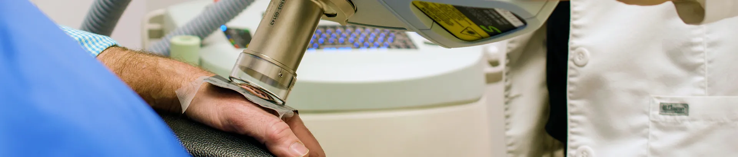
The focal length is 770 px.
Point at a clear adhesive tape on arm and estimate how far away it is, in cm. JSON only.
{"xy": [226, 84], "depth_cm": 77.9}
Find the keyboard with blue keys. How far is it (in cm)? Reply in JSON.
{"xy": [358, 38], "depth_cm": 134.1}
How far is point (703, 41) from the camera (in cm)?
94.3
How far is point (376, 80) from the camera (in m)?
1.183
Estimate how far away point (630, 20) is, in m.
0.983
